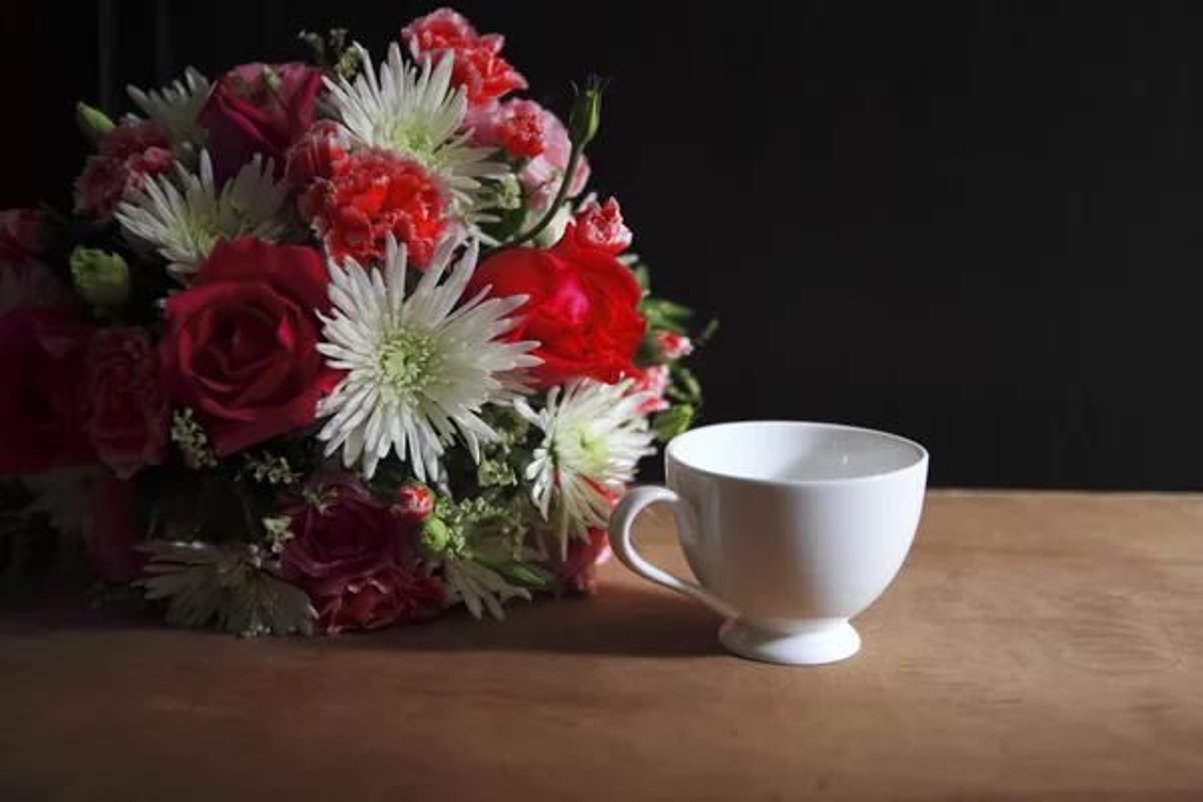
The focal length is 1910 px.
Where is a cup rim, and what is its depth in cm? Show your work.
Location: (800, 482)
Edge pixels: (664, 452), (927, 458)
Apparent size = √((927 − 664)² + (458 − 452)²) = 263 px
Actual size ≈ 9.2 cm
Depth = focal length × actual size ÷ apparent size = 1910 × 9.2 ÷ 263 = 66.8 cm
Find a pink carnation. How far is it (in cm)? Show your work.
Location: (466, 55)
Edge pixels: (414, 21), (514, 89)
Apparent size = √((514 − 414)² + (89 − 21)²) = 121 px
Actual size ≈ 4.4 cm
Depth = focal length × actual size ÷ apparent size = 1910 × 4.4 ÷ 121 = 69.5 cm
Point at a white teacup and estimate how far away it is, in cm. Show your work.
Location: (782, 530)
Edge pixels: (610, 542), (919, 514)
Apparent size = √((919 − 610)² + (542 − 514)²) = 310 px
Actual size ≈ 10.5 cm
Depth = focal length × actual size ÷ apparent size = 1910 × 10.5 ÷ 310 = 64.7 cm
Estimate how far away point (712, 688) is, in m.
0.637
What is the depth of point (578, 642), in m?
0.678
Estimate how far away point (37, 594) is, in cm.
72.3
